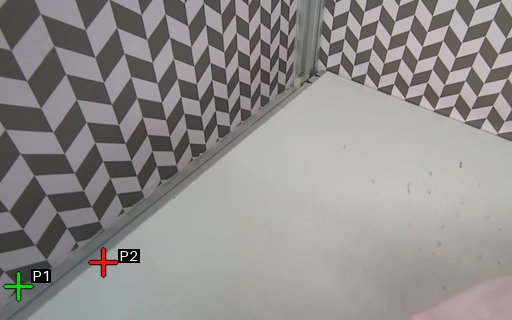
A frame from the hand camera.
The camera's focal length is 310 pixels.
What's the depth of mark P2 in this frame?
Roughly 27.2 cm
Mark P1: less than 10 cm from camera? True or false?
False
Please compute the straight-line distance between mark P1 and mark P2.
Roughly 9.0 cm
